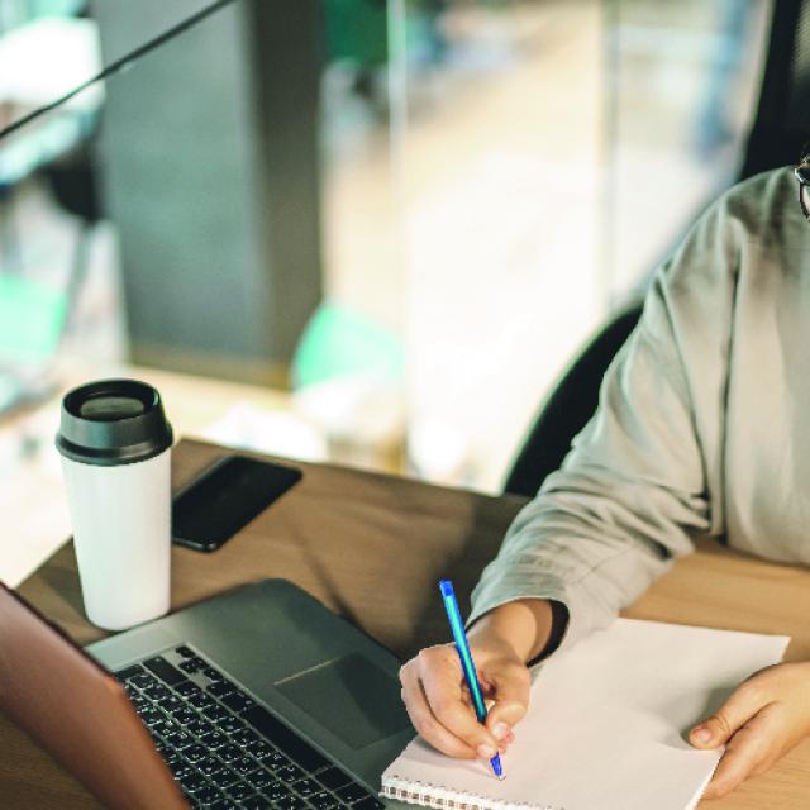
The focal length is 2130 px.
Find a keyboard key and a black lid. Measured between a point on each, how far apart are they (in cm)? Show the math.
Keyboard key: pixel (285, 739), depth ≈ 138.8 cm
Black lid: pixel (113, 423), depth ≈ 143.6 cm
Offset across the image ≈ 23.7 cm
Depth offset = 143.6 - 138.8 = 4.8 cm
Straight-line distance = √(offset across the image² + depth offset²) = √(23.7² + 4.8²) = 24.2 cm
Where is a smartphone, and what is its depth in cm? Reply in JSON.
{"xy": [227, 500], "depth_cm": 168.9}
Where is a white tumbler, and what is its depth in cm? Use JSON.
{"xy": [119, 499], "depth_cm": 146.7}
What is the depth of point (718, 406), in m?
1.599
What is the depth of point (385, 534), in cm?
164.3
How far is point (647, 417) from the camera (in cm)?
159.7
